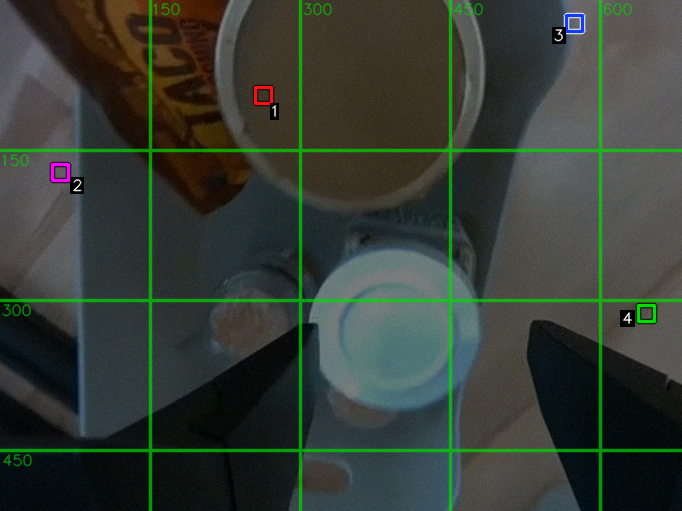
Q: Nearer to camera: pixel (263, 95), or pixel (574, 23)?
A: pixel (263, 95)
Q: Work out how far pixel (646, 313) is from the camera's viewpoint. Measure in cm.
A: 21.6 cm
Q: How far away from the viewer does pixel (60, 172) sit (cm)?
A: 23.6 cm
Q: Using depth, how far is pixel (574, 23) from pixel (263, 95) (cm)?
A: 16.0 cm
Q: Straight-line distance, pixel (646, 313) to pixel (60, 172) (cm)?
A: 29.8 cm
